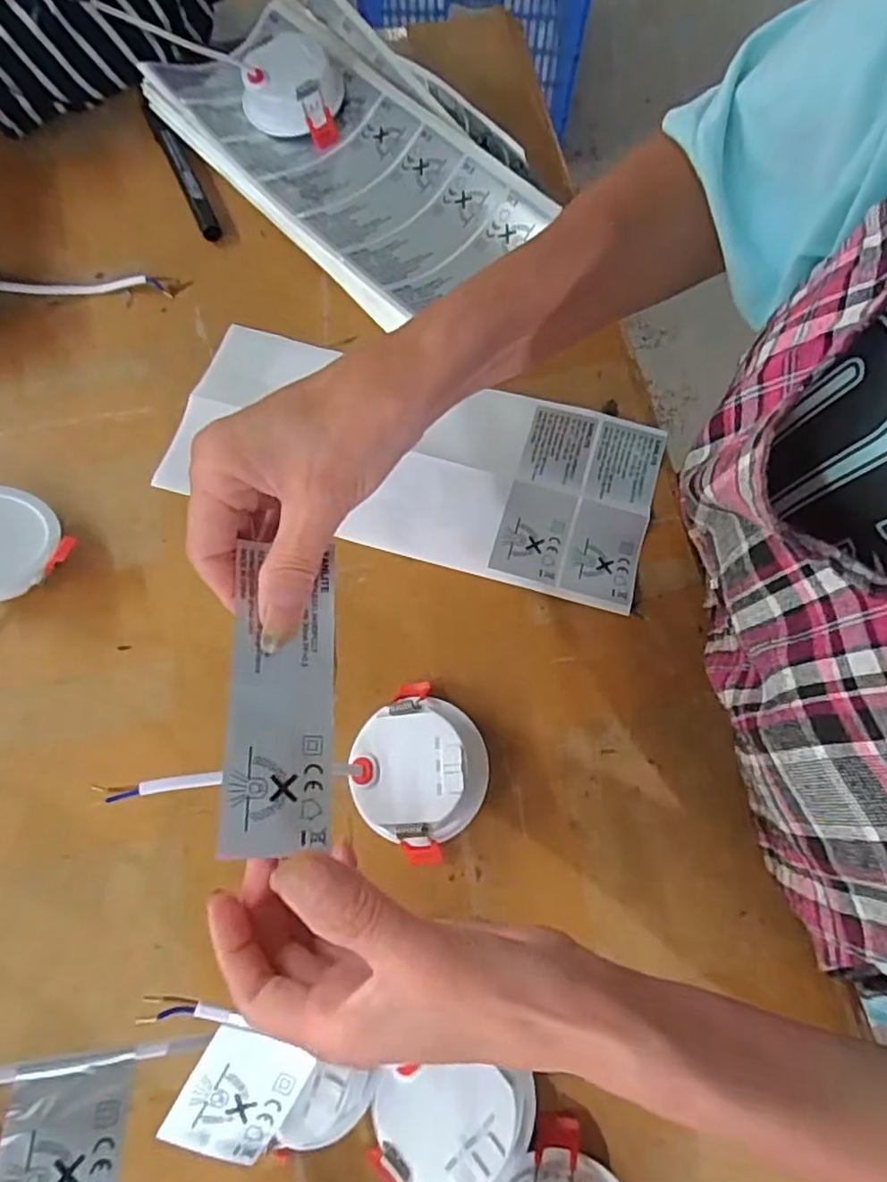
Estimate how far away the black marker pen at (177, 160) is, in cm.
45.9
